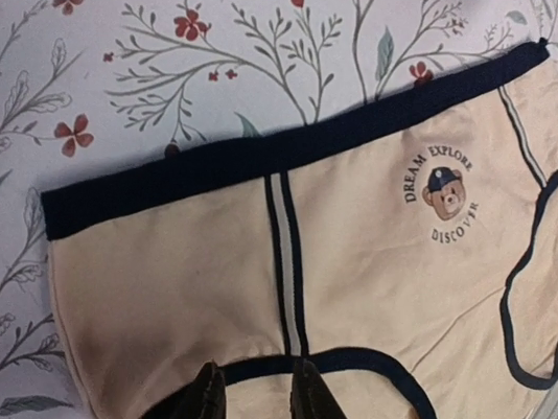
I want to know how far the surface at x=554, y=143 is from the surface at x=8, y=346. Measure in centimeters. A rough figure will do.
~31 cm.
how far away is the surface at x=371, y=322 from the camera in this shot
Measure in centimeters. A rough figure will do.
~13 cm.
The surface at x=515, y=403 or the surface at x=100, y=283: which one is nearer the camera?
The surface at x=100, y=283.
Pick the nearer of the surface at x=554, y=143 and the surface at x=29, y=65.
The surface at x=29, y=65.
quick q: the surface at x=8, y=346 farther from cam than the surface at x=431, y=55? (Y/N)
N.
